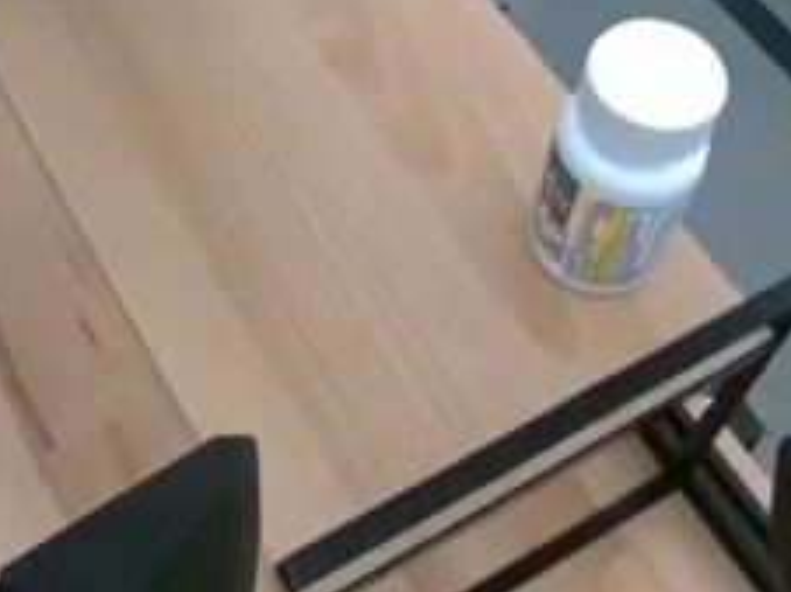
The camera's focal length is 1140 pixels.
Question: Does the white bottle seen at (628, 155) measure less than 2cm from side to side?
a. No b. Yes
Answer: a

